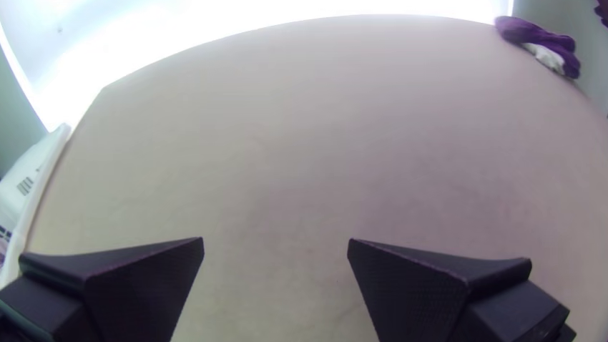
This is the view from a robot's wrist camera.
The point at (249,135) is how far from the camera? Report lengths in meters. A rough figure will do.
0.19 meters
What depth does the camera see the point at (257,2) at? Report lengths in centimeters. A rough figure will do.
42 centimeters
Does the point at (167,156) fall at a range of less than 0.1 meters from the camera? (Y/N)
N
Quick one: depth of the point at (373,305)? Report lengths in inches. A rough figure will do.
3 inches
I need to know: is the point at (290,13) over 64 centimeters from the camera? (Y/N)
N
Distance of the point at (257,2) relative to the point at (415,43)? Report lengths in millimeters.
318 millimeters
